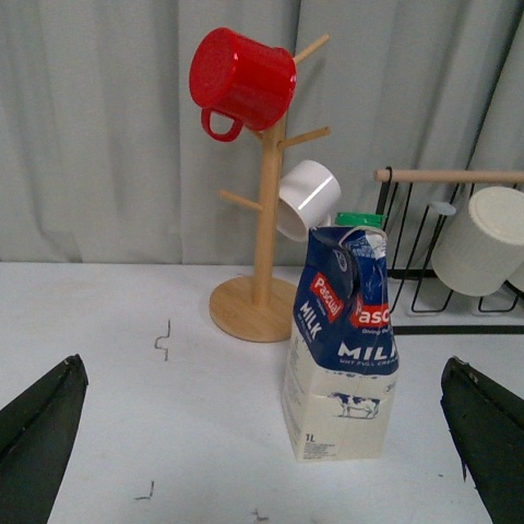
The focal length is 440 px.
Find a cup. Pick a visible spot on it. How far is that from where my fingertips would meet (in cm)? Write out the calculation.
Where the fingertips would meet: at (254, 360), depth ~ 10.2 cm
Cup: at (241, 79), depth ~ 34.2 cm
Forward = object depth - fingertip depth = 34.2 - 10.2 = 24.0 cm
Right of the fingertips ~ 1.1 cm
Down from the fingertips ~ -17.1 cm
Distance = sqrt(forward**2 + right**2 + down**2) = sqrt(24.0**2 + 1.1**2 + (-17.1)**2) = 29.5 cm
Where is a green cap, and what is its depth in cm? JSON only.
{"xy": [345, 218], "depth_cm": 30.2}
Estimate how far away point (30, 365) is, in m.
0.459
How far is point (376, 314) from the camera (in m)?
0.276
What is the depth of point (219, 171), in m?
0.530
